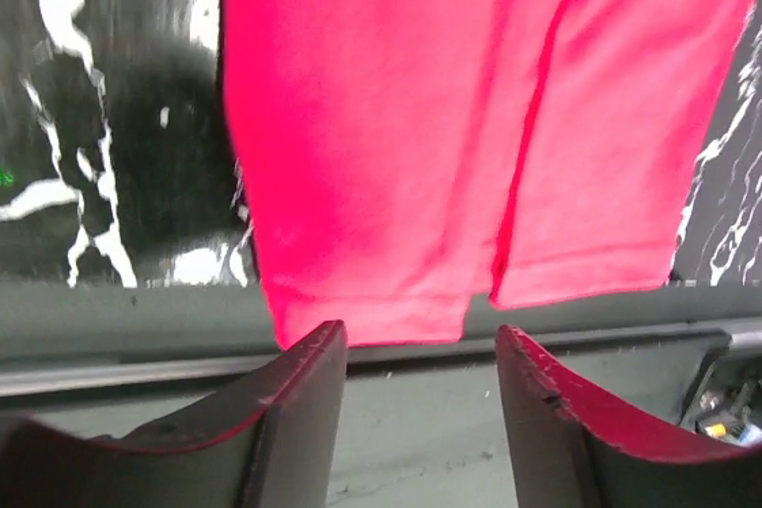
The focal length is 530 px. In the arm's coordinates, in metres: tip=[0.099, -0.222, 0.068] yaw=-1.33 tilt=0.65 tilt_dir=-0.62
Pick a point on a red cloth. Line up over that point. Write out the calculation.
Red cloth: at (462, 120)
Going straight down, the gripper lands at: (352, 273)
Gap right in the image ≈ 0.046 m
Gap up in the image ≈ 0.049 m
Image right, in the arm's axes = (cos(yaw), sin(yaw)) = (cos(-1.33), sin(-1.33)) = (0.238, -0.971)
Image up, in the arm's axes = (-sin(yaw), cos(yaw)) = (0.971, 0.238)
Move = gap right · image right + gap up · image up = 0.046 · (0.238, -0.971) + 0.049 · (0.971, 0.238) = (0.059, -0.033) m
Target = tip + move = (0.099, -0.222) + (0.059, -0.033) = (0.158, -0.255) m
Length of the move = √(0.059² + (-0.033)²) = 0.068 m
Lined up before the move (within 0.02 m)? 0.068 ≥ 0.02, so no
